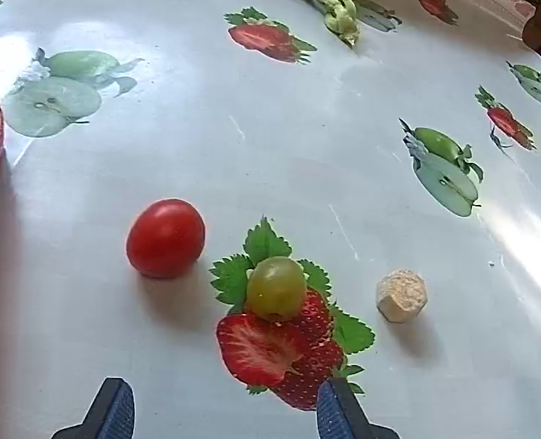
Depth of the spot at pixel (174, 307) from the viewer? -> 18.3 cm
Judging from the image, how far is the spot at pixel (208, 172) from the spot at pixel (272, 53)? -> 15.1 cm
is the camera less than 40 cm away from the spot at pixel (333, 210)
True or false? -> True
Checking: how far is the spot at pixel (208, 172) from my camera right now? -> 23.7 cm
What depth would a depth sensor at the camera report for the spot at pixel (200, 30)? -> 33.2 cm
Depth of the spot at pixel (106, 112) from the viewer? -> 24.4 cm
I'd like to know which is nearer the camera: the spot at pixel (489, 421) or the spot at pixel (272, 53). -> The spot at pixel (489, 421)
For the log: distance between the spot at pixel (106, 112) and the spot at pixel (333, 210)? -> 14.2 cm
